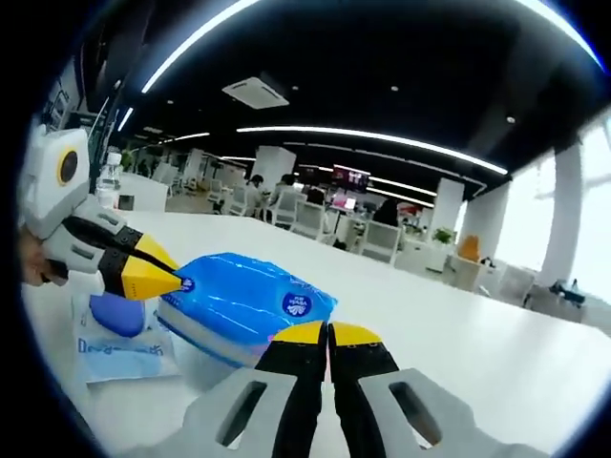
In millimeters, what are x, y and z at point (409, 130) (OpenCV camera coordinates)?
(1604, -1930, 3279)

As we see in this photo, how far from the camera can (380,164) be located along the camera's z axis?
16.553 ft

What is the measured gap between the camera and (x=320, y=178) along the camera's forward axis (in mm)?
3588

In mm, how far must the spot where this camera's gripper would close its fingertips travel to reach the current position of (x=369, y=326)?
199

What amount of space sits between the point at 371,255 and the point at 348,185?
1313 mm

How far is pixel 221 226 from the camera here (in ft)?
2.181

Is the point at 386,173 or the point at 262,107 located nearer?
the point at 262,107

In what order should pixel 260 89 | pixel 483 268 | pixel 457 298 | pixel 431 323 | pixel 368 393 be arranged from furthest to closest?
pixel 260 89
pixel 483 268
pixel 457 298
pixel 431 323
pixel 368 393

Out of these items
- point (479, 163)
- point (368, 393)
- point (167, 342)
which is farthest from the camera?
point (479, 163)

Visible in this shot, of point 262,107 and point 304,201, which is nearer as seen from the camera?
point 304,201

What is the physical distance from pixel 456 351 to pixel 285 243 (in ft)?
1.957

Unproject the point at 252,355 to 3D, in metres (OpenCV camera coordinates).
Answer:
(-0.043, 0.075, 0.100)

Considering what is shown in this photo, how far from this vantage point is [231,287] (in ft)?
0.414

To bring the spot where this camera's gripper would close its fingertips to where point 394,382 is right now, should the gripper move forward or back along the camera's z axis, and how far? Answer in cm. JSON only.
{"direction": "back", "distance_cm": 7.7}

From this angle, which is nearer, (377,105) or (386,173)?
(377,105)

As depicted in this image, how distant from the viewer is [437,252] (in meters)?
2.788

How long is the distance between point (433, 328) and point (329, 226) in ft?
8.179

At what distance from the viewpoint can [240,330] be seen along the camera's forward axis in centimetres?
10.7

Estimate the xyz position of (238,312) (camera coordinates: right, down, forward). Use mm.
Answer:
(-56, 52, 116)

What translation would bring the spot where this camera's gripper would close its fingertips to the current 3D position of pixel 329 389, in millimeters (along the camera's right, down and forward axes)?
(-6, 97, 25)

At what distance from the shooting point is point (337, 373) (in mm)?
62

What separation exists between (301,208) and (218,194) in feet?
9.640

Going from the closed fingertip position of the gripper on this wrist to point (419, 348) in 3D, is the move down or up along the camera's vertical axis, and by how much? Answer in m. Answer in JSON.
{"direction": "down", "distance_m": 0.122}

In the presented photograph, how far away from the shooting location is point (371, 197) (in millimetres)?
5135

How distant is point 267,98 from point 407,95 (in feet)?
7.964

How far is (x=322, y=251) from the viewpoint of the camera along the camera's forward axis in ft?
2.375

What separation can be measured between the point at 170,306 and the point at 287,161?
5.308m
